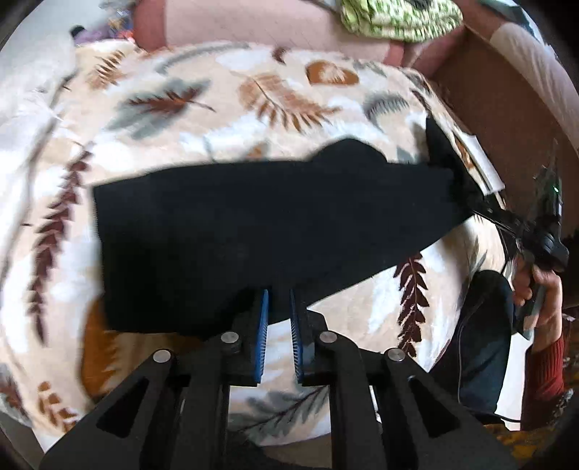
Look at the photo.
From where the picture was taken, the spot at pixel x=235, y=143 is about 23.4 cm away.
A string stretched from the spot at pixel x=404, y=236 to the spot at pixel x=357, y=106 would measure 25.3 cm.
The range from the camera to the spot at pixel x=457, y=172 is 26.0 cm.
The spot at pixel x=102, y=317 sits 13.4 cm from the camera.
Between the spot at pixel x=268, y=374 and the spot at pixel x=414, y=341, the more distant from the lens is the spot at pixel x=414, y=341.
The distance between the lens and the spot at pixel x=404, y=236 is 20.7 cm.
